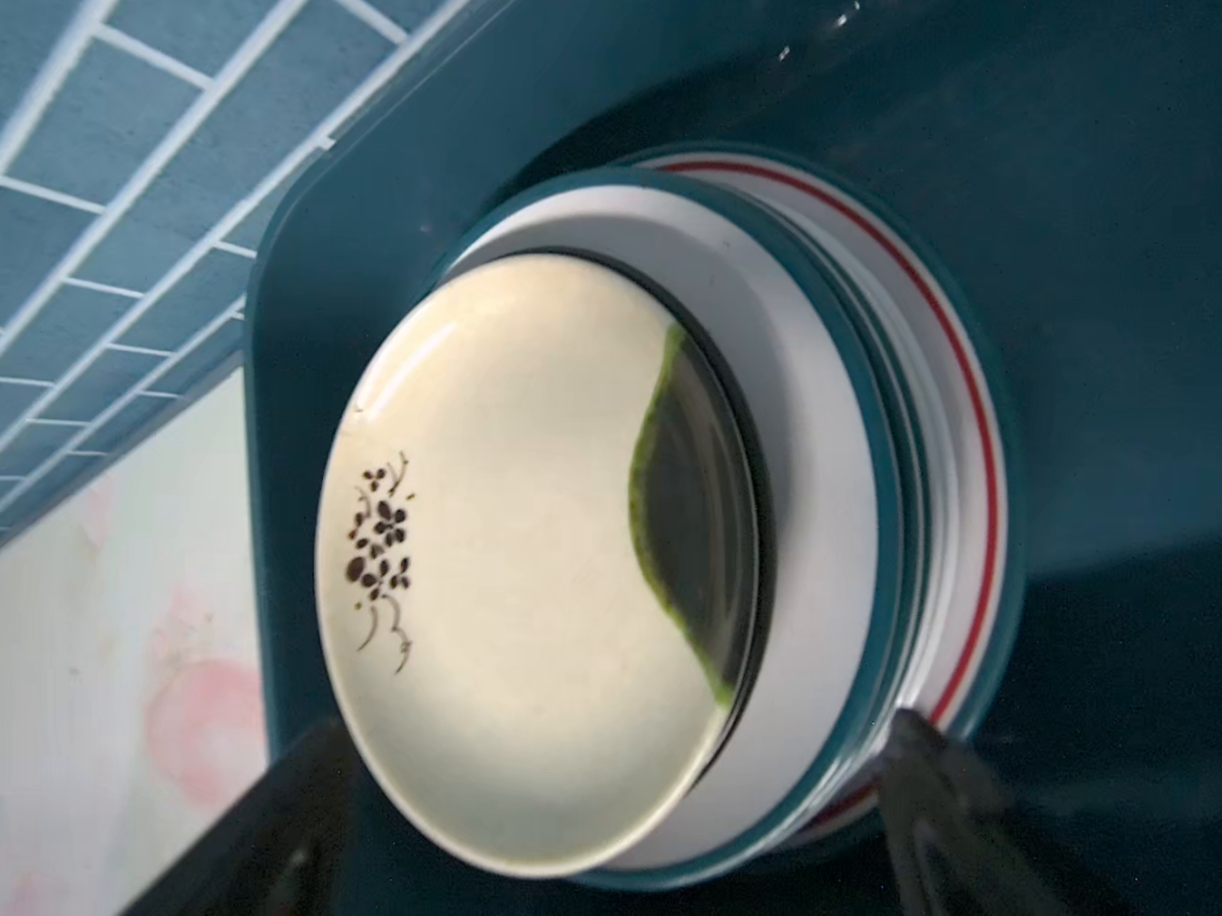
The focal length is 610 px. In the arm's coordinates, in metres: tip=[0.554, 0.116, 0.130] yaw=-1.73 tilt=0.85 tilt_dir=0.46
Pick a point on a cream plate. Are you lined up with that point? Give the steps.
Cream plate: at (521, 564)
Going straight down, the gripper lands at: (724, 677)
Error right in the image ≈ -0.067 m
Error up in the image ≈ 0.020 m
Image right, in the arm's axes = (cos(yaw), sin(yaw)) = (cos(-1.73), sin(-1.73)) = (-0.159, -0.987)
Image up, in the arm's axes = (-sin(yaw), cos(yaw)) = (0.987, -0.159)
Move = error right × image right + error up × image up = -0.067 × (-0.159, -0.987) + 0.020 × (0.987, -0.159) = (0.030, 0.063) m
New position = tip + move = (0.554, 0.116) + (0.030, 0.063) = (0.584, 0.179) m
Distance to move = √(0.030² + 0.063²) = 0.070 m
Lined up (within 0.02 m)? 0.070 ≥ 0.02, so no
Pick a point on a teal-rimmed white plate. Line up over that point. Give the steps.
Teal-rimmed white plate: at (825, 487)
Going straight down, the gripper lands at: (724, 677)
Error right in the image ≈ 0.022 m
Error up in the image ≈ 0.038 m
Image right, in the arm's axes = (cos(yaw), sin(yaw)) = (cos(-1.73), sin(-1.73)) = (-0.159, -0.987)
Image up, in the arm's axes = (-sin(yaw), cos(yaw)) = (0.987, -0.159)
Move = error right × image right + error up × image up = 0.022 × (-0.159, -0.987) + 0.038 × (0.987, -0.159) = (0.034, -0.028) m
New position = tip + move = (0.554, 0.116) + (0.034, -0.028) = (0.588, 0.088) m
Distance to move = √(0.034² + (-0.028)²) = 0.044 m
Lined up to begin with (within 0.02 m)? 0.044 ≥ 0.02, so no
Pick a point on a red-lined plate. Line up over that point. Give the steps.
Red-lined plate: at (974, 410)
Going straight down, the gripper lands at: (724, 677)
Error right in the image ≈ 0.052 m
Error up in the image ≈ 0.055 m
Image right, in the arm's axes = (cos(yaw), sin(yaw)) = (cos(-1.73), sin(-1.73)) = (-0.159, -0.987)
Image up, in the arm's axes = (-sin(yaw), cos(yaw)) = (0.987, -0.159)
Move = error right × image right + error up × image up = 0.052 × (-0.159, -0.987) + 0.055 × (0.987, -0.159) = (0.046, -0.060) m
New position = tip + move = (0.554, 0.116) + (0.046, -0.060) = (0.600, 0.056) m
Distance to move = √(0.046² + (-0.060)²) = 0.076 m
Lined up to begin with (within 0.02 m)? 0.076 ≥ 0.02, so no
